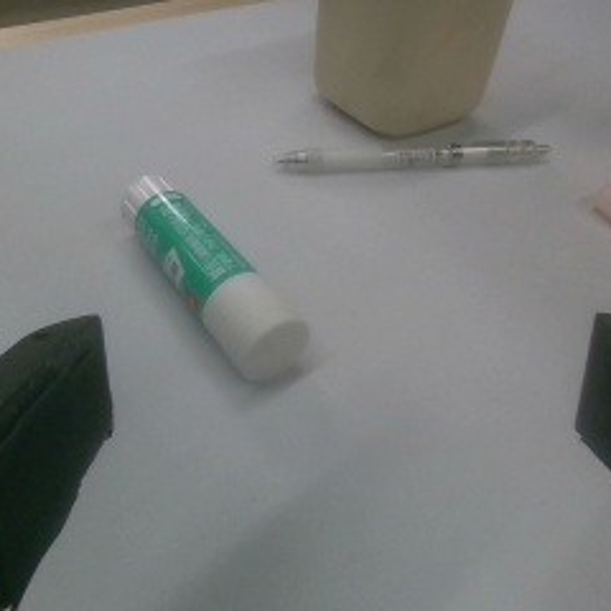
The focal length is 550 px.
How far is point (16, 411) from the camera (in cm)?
6.7
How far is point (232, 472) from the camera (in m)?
0.160
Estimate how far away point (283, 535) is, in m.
0.148
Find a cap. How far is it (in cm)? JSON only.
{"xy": [255, 324], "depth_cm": 17.0}
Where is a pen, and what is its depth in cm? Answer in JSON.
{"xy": [495, 151], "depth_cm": 28.8}
